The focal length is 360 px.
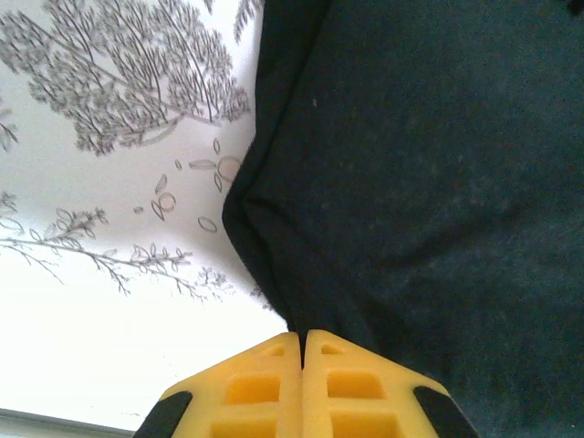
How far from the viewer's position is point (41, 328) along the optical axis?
0.393 ft

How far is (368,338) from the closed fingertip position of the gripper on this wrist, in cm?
6.6

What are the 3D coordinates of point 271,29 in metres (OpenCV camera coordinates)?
(-0.009, -0.069, 0.128)

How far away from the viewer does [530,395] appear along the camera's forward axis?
0.635 feet

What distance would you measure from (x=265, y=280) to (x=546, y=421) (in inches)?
7.37

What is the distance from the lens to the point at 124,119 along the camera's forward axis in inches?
4.69

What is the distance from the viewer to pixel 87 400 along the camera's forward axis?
0.129 m

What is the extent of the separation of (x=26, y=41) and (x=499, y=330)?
9.07 inches

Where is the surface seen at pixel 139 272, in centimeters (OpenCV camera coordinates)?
(-5.6, 1.9, 12.8)

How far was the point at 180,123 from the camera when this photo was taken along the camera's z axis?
0.125m

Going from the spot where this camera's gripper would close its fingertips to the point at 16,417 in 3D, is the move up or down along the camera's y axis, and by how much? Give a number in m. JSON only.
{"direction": "down", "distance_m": 0.034}

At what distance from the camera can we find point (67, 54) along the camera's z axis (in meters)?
0.111

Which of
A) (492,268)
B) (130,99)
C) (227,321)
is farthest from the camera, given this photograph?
(492,268)

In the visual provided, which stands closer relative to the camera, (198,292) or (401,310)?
(198,292)

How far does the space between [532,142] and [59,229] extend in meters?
0.206

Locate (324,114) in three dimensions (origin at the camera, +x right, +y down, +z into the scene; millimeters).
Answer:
(11, -40, 137)

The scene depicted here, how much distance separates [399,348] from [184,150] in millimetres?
125

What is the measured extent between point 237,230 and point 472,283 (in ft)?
0.384

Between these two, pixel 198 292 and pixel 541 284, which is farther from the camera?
pixel 541 284

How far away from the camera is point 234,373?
7.0 centimetres

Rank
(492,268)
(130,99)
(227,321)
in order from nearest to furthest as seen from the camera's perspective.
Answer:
(130,99) < (227,321) < (492,268)

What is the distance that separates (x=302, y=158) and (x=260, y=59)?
0.039 m

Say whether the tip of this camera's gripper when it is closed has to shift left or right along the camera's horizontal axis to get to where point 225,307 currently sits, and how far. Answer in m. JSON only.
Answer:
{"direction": "left", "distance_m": 0.029}

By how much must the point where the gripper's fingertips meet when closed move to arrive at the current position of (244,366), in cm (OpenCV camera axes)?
(-1.2, -0.4, -2.1)

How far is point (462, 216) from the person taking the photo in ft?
0.536

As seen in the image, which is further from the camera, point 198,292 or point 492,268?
point 492,268

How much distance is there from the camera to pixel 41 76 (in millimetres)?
109
